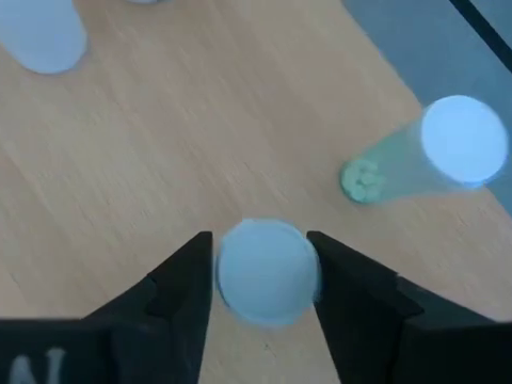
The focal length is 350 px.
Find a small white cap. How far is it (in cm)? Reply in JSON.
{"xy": [465, 144], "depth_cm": 9.8}
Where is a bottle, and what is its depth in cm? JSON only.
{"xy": [36, 27], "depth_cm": 12.5}
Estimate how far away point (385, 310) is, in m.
0.063
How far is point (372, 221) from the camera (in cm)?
15.5
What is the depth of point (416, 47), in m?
1.028
